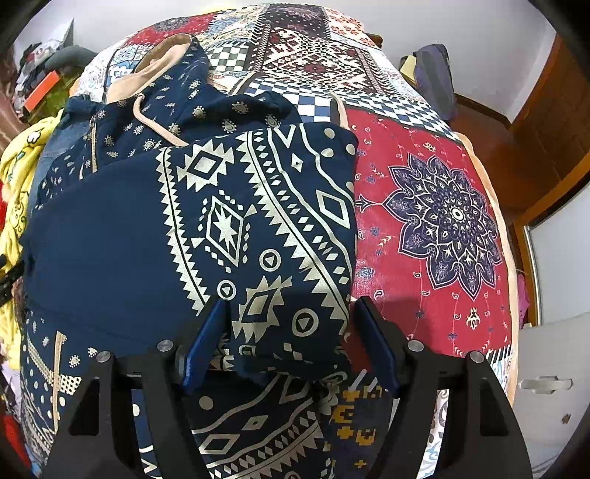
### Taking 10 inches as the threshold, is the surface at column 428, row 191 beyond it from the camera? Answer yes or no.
No

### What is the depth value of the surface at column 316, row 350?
3.6 inches

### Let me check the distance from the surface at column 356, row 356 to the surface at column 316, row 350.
1.2 inches

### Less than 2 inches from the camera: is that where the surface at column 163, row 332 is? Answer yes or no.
No

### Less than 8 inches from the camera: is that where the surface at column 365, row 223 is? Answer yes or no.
Yes

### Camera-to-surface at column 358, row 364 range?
4.1 inches

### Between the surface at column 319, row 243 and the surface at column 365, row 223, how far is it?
1.9 inches

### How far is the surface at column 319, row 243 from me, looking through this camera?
4.1 inches

